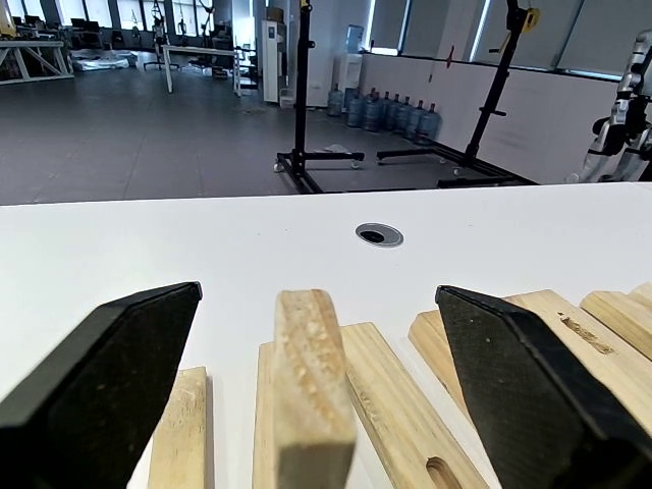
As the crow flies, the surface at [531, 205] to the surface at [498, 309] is 54.4 cm.
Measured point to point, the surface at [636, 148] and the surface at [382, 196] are 213.7 cm apart.
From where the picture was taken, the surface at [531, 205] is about 51.1 cm away.
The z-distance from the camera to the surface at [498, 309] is 7.0 cm.
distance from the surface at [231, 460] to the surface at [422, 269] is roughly 24.4 cm
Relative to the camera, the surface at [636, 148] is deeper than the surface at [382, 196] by 123.4 cm.
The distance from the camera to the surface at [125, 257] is 29.6 cm.
